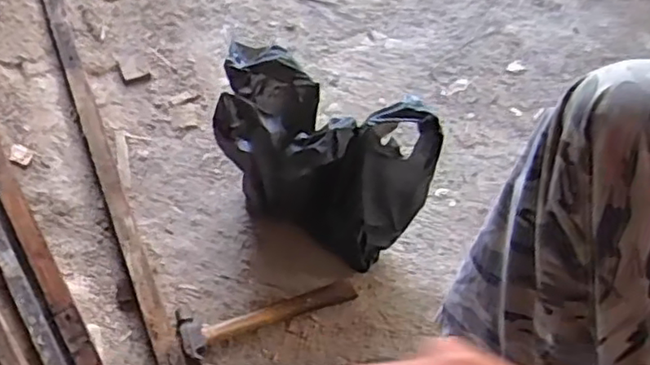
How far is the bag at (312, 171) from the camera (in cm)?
84.4
